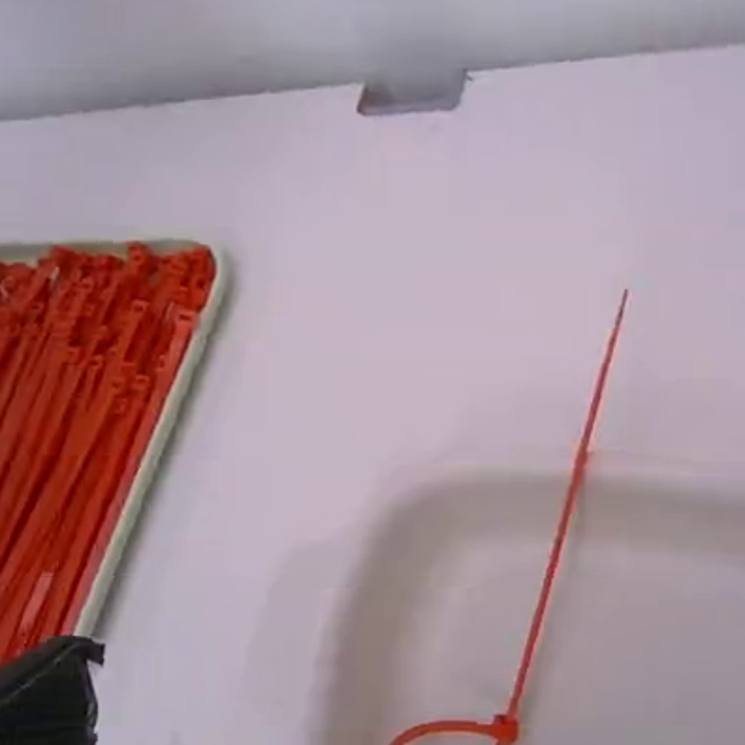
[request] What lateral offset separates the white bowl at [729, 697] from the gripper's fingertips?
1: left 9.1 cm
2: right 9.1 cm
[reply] 2
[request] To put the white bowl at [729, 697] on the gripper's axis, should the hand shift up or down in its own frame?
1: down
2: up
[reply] 1
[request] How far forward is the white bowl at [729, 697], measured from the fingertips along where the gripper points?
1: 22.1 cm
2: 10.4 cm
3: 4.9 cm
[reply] 2
